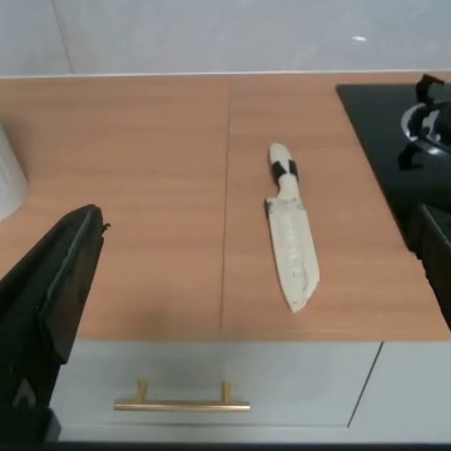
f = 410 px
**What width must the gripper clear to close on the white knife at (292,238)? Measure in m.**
0.042 meters

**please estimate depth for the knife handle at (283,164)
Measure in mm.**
518 millimeters

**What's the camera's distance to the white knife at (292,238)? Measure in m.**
0.431 meters

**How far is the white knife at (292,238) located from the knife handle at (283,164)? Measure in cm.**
12.5 centimeters

